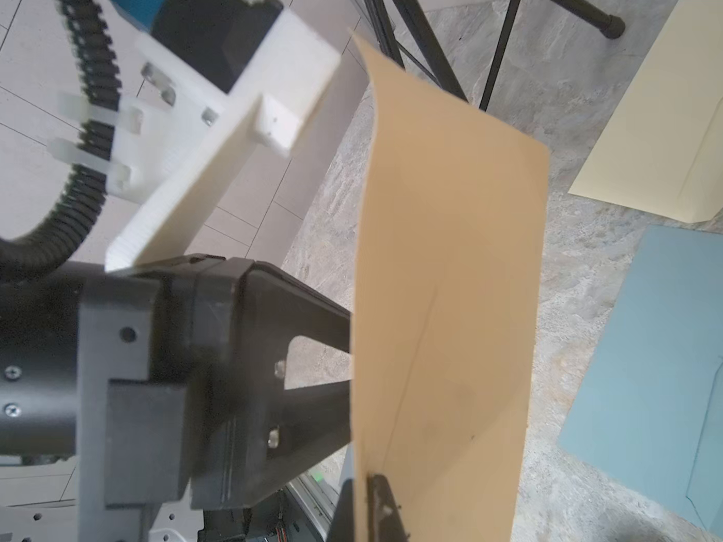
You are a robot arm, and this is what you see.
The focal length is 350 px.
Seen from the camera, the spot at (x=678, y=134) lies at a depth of 13.9 in.
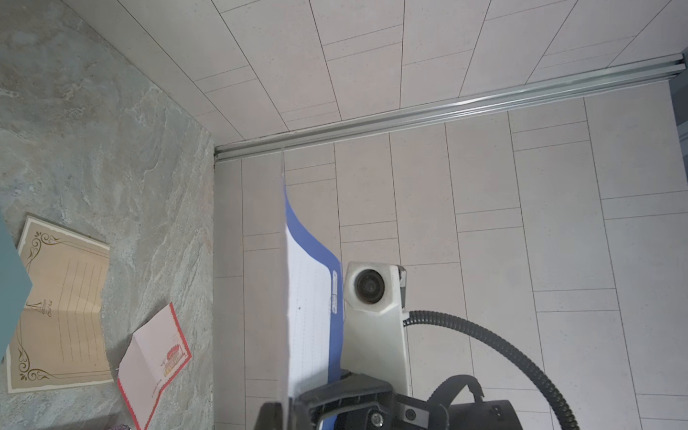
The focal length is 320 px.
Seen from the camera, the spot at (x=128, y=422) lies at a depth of 16.4 in.
